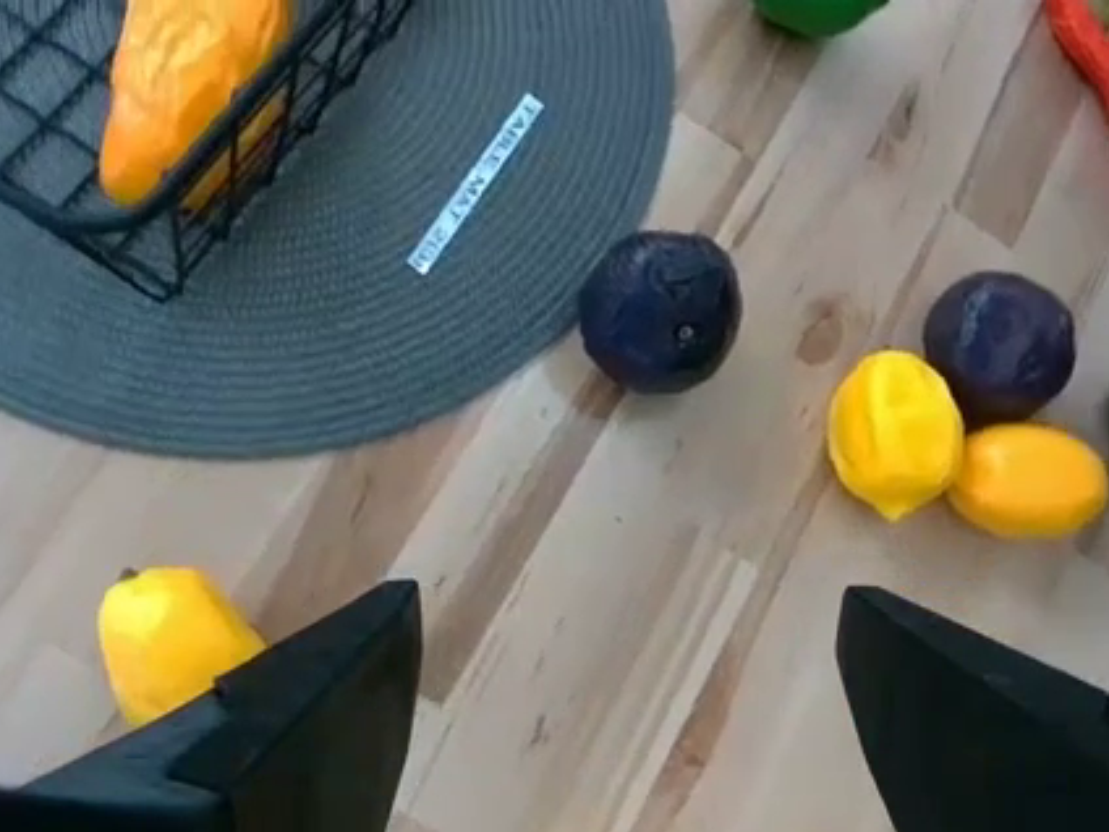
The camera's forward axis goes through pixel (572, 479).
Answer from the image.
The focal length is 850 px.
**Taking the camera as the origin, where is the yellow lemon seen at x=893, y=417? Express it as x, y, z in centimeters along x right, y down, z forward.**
[12.9, -2.5, 34.0]

